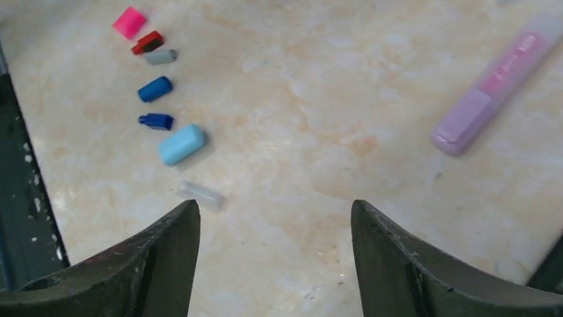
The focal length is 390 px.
<question>left/right distance from the fingertips to the purple highlighter near <506, 74>
Tell me briefly.</question>
<answer>About 153 mm right.</answer>
<question>Would the gripper still be short of the purple highlighter near <506, 74> after advancing 200 mm in the direction it points? True or false?</question>
<answer>False</answer>
